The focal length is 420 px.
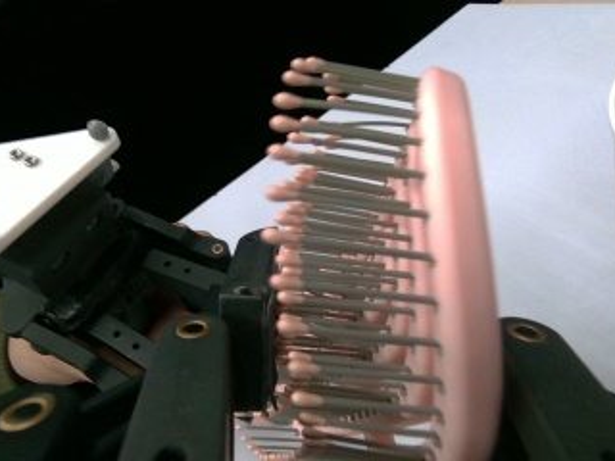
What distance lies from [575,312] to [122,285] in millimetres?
209

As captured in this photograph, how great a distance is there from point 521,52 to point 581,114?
0.113m

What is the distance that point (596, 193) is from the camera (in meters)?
0.238

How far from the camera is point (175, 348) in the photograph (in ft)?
0.221

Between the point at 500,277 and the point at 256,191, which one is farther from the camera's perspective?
the point at 256,191

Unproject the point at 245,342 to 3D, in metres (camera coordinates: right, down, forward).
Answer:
(-0.012, 0.022, 0.081)

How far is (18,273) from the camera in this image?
0.490 ft

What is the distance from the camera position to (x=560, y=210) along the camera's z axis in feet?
0.795

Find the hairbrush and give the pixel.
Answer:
[423,289]

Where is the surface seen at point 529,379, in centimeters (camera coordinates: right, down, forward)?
(3.2, 2.2, 6.2)

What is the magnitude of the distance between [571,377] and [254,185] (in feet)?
1.309

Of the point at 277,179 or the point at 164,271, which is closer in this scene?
the point at 164,271

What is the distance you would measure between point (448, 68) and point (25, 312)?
404 mm

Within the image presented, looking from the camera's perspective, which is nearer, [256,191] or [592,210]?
[592,210]

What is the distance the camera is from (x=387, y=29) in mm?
1021

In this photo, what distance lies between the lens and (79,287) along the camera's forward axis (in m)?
0.166

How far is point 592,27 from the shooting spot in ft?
1.118

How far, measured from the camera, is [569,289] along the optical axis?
20.9 centimetres
